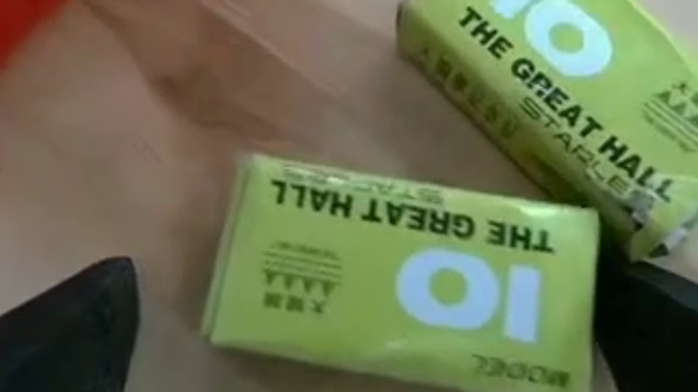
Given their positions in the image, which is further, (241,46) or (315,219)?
(241,46)

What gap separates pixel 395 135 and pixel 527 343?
0.040 meters

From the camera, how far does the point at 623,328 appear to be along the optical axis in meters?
0.103

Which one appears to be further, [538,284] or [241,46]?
[241,46]

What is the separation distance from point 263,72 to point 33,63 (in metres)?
0.040

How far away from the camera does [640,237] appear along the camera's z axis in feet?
0.342

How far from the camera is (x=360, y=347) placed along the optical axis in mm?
98

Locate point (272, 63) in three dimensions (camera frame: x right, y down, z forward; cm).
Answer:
(-1.3, -2.3, 12.1)

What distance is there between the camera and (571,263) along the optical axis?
10.2cm

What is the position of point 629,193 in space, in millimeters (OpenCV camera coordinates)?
(41, 0, 104)

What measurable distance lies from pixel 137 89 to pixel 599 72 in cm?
7.5

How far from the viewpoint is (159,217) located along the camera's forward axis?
4.49 inches

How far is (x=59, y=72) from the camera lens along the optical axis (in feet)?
0.392

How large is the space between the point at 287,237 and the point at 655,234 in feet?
0.173

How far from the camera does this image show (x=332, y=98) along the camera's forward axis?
0.395ft

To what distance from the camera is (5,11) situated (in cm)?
10.6

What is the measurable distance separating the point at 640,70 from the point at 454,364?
0.053 metres

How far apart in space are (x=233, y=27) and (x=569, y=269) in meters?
0.069

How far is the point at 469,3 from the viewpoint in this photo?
0.363ft

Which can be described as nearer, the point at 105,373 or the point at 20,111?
the point at 105,373

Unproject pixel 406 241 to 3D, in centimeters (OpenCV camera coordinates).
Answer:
(0.8, 0.6, 10.1)
